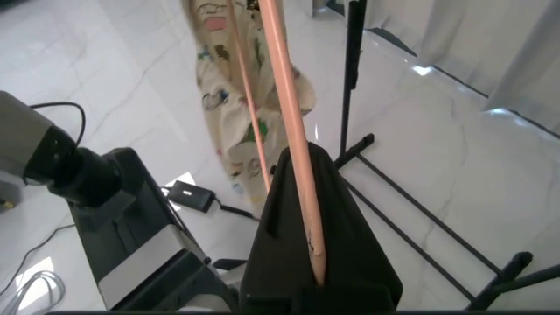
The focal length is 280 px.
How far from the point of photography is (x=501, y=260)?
1002mm

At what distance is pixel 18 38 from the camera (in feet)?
7.530

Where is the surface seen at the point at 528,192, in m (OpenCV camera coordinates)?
(1.004, 0.137, 1.114)

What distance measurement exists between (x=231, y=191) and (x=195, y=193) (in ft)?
0.520

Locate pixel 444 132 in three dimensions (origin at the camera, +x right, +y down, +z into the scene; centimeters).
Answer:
(78.3, -11.8, 131.5)

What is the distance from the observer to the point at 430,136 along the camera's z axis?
51.91 inches

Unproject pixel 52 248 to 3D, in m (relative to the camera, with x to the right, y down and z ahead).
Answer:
(-0.990, 0.402, 1.229)

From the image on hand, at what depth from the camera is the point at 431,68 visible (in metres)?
1.530

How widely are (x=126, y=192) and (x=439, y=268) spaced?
105.1 cm

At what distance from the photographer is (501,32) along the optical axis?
3.833ft

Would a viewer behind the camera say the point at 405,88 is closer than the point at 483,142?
No

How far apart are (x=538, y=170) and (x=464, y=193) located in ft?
1.086

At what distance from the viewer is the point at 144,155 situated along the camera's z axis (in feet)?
4.831

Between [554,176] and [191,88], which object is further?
[191,88]

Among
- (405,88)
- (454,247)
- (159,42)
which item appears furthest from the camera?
(159,42)

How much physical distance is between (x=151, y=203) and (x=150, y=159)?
3.496ft

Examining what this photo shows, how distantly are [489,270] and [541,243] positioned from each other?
22.7cm

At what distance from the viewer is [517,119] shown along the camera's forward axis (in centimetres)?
129.2

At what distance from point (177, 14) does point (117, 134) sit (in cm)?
116.0

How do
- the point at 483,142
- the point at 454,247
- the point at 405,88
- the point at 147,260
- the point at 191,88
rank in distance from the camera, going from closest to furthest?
the point at 147,260 < the point at 454,247 < the point at 483,142 < the point at 405,88 < the point at 191,88

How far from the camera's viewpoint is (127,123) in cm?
160.9

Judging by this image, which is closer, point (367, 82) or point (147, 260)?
point (147, 260)

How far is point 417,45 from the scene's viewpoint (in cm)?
154.2
